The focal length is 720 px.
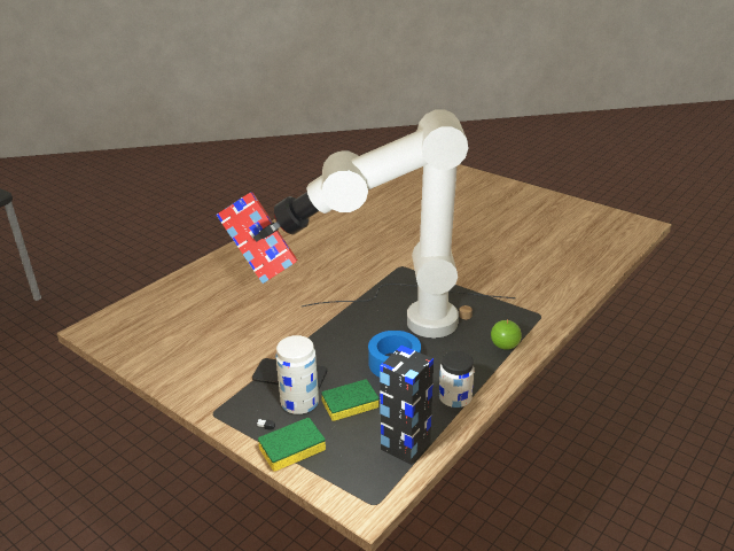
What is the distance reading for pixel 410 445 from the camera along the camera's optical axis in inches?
51.22

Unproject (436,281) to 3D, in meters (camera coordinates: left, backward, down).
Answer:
(-0.151, -1.575, 0.014)

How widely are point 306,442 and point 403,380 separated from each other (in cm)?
24.1

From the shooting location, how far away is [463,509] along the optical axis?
78.30 inches

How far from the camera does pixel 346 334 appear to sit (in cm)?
166.5

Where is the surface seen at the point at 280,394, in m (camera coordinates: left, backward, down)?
(0.172, -1.439, 0.236)

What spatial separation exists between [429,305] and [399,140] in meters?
0.396

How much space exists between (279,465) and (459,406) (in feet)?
1.237

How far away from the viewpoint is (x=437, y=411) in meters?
1.443

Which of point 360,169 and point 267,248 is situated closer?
point 360,169

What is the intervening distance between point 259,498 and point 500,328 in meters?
0.905

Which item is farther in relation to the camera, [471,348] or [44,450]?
[44,450]

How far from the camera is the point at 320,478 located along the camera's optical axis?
130.3 cm

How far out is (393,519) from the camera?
1225 millimetres

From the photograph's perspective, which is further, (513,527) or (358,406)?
(513,527)

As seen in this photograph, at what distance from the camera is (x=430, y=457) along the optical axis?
52.79 inches

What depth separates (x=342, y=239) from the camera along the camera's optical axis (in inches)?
80.65

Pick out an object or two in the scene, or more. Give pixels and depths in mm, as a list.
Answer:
- box (406, 403): 1254 mm
- sponge (291, 443): 1336 mm
- jar (457, 379): 1405 mm
